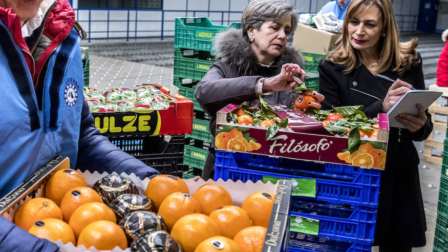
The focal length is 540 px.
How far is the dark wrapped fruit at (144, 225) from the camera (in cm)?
119.1
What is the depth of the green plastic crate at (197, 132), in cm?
434.4
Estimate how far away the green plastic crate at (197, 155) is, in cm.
439.1
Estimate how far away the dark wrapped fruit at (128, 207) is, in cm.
131.2
